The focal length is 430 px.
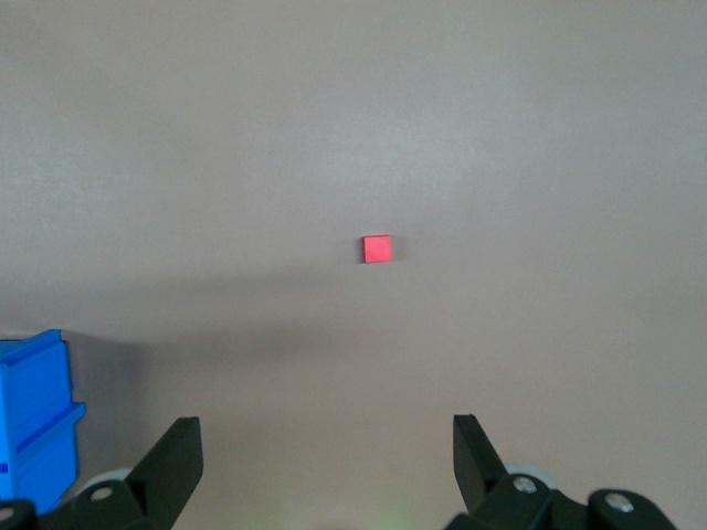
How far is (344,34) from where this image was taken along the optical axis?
22.95 inches

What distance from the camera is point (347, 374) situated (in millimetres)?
658

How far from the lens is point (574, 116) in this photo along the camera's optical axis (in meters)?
0.606

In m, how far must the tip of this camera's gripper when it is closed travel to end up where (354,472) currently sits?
0.586

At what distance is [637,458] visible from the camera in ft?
2.261

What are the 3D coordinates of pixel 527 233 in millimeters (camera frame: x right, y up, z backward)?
(253, 49, -630)

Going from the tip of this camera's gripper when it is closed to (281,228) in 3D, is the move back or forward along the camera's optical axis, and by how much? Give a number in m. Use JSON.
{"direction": "forward", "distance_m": 0.458}

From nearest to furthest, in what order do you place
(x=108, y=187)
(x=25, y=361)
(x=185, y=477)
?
(x=185, y=477), (x=25, y=361), (x=108, y=187)

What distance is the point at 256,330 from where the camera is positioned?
64.4 cm

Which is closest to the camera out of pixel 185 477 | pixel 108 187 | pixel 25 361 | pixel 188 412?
pixel 185 477

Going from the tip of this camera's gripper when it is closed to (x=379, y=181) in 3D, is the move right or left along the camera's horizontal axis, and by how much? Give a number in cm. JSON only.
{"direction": "right", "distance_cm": 4.4}

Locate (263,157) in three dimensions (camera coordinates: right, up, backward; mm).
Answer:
(-132, 155, -606)

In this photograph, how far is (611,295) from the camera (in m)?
0.647

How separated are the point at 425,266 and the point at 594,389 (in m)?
0.337

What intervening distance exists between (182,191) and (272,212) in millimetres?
131

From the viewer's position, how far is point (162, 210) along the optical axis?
2.016 feet

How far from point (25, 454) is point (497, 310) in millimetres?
659

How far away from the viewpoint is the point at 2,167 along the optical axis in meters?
0.600

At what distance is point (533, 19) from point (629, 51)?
14.4cm

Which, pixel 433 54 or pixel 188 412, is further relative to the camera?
pixel 188 412

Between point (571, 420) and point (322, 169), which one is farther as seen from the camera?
point (571, 420)

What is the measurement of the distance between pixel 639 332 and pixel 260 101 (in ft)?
2.185

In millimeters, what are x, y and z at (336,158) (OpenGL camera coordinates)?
(-28, 154, -608)

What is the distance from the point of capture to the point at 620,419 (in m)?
0.678

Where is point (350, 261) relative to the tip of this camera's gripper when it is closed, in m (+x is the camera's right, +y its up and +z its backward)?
(0.003, 0.068, -0.468)

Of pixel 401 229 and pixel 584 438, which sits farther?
pixel 584 438

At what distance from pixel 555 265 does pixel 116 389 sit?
2.280 feet
